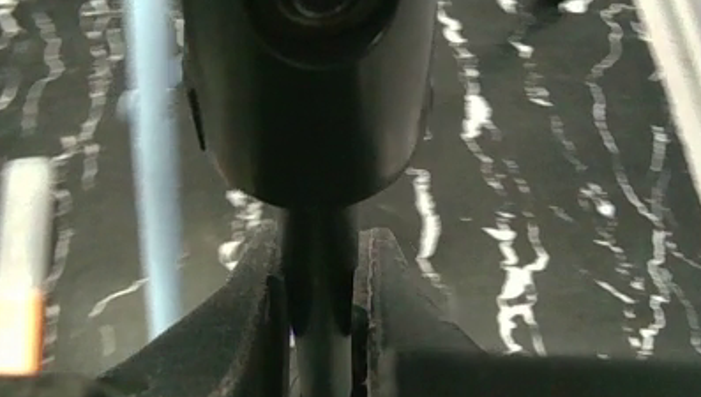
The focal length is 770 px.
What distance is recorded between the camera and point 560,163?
40.7cm

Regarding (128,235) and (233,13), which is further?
(128,235)

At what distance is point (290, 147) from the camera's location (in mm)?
85

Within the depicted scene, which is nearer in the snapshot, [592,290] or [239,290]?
[239,290]

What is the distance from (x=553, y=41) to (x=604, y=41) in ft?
0.099

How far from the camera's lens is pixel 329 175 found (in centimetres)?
9.0

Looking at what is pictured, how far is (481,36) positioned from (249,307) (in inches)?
14.38

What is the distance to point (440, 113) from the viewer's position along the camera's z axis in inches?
16.47

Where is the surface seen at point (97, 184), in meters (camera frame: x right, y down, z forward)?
(-0.131, -0.008, 0.401)

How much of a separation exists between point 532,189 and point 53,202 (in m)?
0.247

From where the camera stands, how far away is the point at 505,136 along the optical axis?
1.353 feet

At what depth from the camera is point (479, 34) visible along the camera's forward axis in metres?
0.439

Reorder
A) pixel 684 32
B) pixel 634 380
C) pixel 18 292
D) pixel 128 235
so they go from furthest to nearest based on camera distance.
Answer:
pixel 684 32 > pixel 128 235 > pixel 18 292 > pixel 634 380

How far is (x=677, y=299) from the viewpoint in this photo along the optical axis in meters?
0.377

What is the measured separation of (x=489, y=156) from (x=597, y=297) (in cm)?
9.1

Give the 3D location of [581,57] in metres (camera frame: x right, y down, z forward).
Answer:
(0.133, -0.081, 0.433)

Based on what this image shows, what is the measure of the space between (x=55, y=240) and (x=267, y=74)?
1.125 ft

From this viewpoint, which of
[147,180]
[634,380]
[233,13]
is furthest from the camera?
[147,180]

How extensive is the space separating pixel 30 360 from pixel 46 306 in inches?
1.26

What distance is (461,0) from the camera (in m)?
0.449

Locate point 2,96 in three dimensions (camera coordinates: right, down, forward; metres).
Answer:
(-0.191, -0.057, 0.422)

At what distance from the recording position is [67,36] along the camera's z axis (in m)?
0.439

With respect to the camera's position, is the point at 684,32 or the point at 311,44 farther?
the point at 684,32
